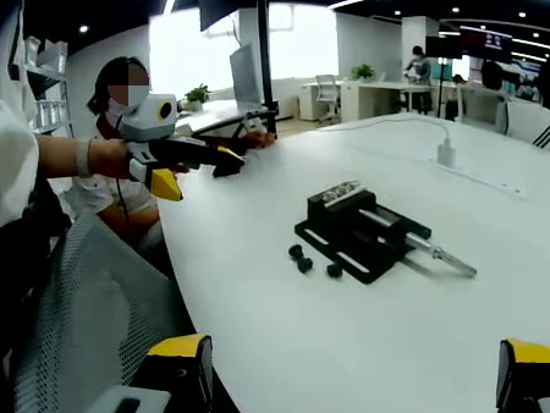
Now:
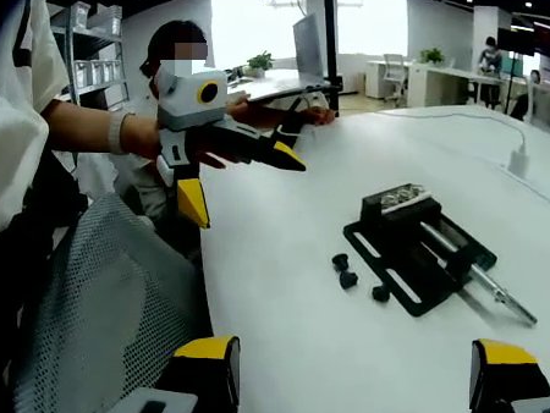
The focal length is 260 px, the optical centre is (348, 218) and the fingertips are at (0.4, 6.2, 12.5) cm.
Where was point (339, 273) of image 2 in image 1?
[296, 261]
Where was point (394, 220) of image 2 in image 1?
[336, 211]
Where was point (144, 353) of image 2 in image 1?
[138, 346]
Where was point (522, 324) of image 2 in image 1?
[464, 276]
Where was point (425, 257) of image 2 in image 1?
[367, 235]
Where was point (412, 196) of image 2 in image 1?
[349, 190]
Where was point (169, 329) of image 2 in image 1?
[155, 327]
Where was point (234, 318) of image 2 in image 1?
[209, 309]
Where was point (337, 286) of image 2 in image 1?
[296, 271]
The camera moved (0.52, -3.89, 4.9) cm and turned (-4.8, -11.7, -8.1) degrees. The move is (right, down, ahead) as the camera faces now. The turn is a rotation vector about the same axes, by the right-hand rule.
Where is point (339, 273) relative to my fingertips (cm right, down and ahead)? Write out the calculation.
Match in image 1: (296, 261)
Lens distortion: small
Without the rotation = (296, 261) rotated by (4.8, 11.7, 8.1) degrees = (346, 234)
Parallax in y = 234 − 273 = -39 px
Pixels from centre = 234 − 218 = 16 px
Depth = (focal length × move down − pixels from centre × move ahead) / parallax = (260 × (-3.89) − 16 × 4.9) / (-39) = (-1011.4 − 78.4) / (-39) = -1089.8 / (-39) = 27.9 cm
Right of the camera ≈ -0.9 cm
Down from the camera ≈ 6.1 cm
From the fingertips = (right, down, depth) − fingertips = (-0.9, 6.1, 27.9) − (0.4, 6.2, 12.5) = (-1.3, -0.1, 15.4) cm
Would closing now pinch that exact spot? no
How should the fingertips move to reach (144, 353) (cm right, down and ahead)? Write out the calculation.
Match in image 1: (138, 346)
Lens distortion: too large to triangulate
Estimated depth ≈ 14.9 cm
Right of the camera ≈ -17.6 cm
Down from the camera ≈ 11.8 cm
From the fingertips = (right, down, depth) − fingertips = (-17.6, 11.8, 14.9) − (0.4, 6.2, 12.5) = (-18.0, 5.6, 2.4) cm
Would closing now pinch that exact spot? no
